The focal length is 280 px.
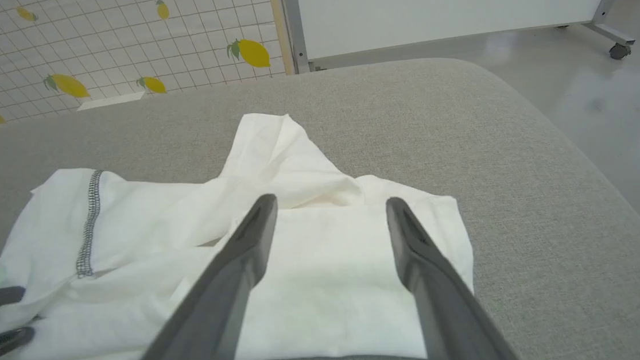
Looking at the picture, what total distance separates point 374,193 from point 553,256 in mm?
127

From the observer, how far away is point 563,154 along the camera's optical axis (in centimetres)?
24.9

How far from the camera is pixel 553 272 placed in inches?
7.13

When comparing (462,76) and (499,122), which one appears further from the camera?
(462,76)

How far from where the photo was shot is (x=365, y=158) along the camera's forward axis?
0.261 metres

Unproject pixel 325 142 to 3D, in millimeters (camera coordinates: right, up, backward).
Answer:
(6, 38, -282)

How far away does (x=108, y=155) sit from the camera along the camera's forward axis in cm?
30.7

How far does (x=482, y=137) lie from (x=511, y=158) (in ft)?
0.108

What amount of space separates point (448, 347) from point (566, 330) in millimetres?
164

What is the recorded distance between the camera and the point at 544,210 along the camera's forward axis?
21.0 cm

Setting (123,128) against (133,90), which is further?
(133,90)

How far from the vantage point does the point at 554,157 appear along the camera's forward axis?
247mm

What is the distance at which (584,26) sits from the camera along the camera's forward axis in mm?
1045

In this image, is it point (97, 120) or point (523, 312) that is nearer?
point (523, 312)

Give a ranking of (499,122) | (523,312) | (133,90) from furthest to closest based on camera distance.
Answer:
(133,90) → (499,122) → (523,312)

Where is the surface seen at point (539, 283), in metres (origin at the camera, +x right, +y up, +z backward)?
(0.140, -0.066, -0.178)

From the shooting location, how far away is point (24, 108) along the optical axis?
902 millimetres

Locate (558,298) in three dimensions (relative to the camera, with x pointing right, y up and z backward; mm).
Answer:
(148, -74, -172)

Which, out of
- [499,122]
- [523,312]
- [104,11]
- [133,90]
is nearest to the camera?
[523,312]

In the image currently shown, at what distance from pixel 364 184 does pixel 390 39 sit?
0.982 m

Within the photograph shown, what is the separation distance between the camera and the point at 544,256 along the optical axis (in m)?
0.188

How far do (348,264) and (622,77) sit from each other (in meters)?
1.272

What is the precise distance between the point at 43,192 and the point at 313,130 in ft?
0.847
